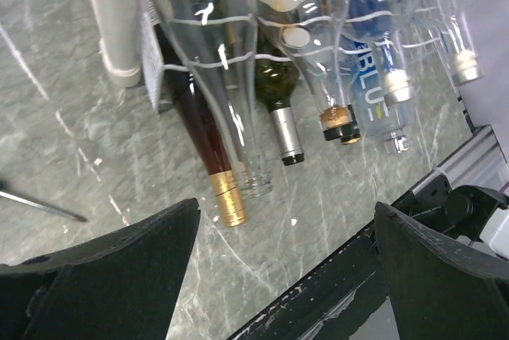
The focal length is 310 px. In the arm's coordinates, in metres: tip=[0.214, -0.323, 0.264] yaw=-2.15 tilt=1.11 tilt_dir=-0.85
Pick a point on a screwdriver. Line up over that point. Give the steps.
Screwdriver: at (42, 205)
Going straight down, the gripper lands at: (197, 213)
Offset right in the picture: about -0.149 m
Offset up in the picture: about 0.004 m
Picture right, in the arm's axes = (cos(yaw), sin(yaw)) = (cos(-2.15), sin(-2.15)) = (-0.547, -0.837)
Picture up, in the arm's axes = (-sin(yaw), cos(yaw)) = (0.837, -0.547)
Move = offset right * picture right + offset up * picture up = -0.149 * (-0.547, -0.837) + 0.004 * (0.837, -0.547) = (0.085, 0.123) m
Goal = tip + move = (0.214, -0.323) + (0.085, 0.123) = (0.299, -0.200) m
Length of the move = sqrt(0.085^2 + 0.123^2) = 0.150 m
Lined up already (within 0.02 m)? 0.150 >= 0.02, so no
